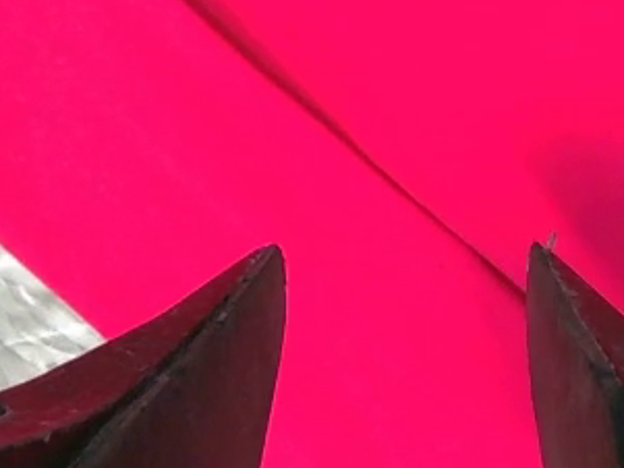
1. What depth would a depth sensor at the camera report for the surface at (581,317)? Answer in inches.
4.1in.
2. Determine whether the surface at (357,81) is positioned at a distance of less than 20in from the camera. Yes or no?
Yes.
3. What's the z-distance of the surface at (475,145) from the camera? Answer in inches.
8.1in.
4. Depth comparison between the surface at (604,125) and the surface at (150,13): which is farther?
The surface at (150,13).
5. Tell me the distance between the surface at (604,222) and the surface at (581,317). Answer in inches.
4.2in.
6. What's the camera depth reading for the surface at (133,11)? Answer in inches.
8.9in.
